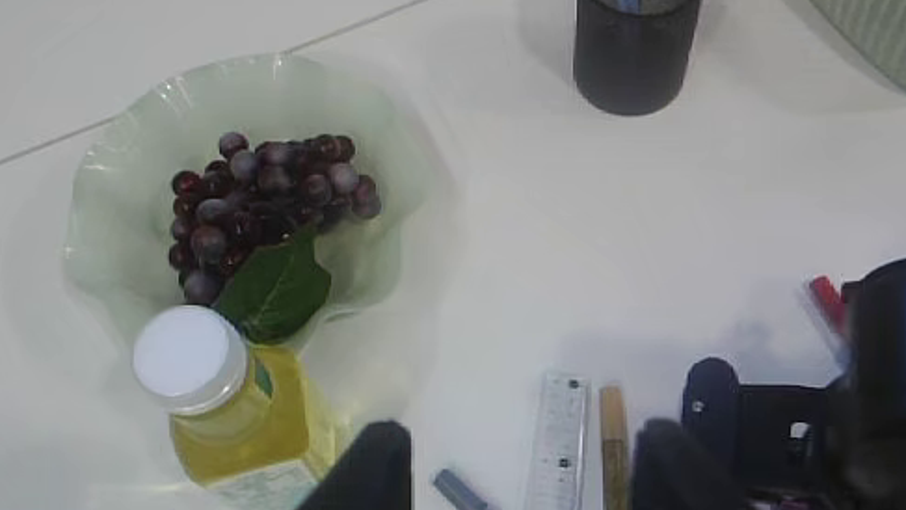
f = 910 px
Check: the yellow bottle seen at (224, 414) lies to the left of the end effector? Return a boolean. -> true
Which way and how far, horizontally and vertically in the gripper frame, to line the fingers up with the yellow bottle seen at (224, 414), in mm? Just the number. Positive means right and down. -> (-118, 126)
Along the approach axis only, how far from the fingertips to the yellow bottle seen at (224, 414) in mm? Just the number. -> 222
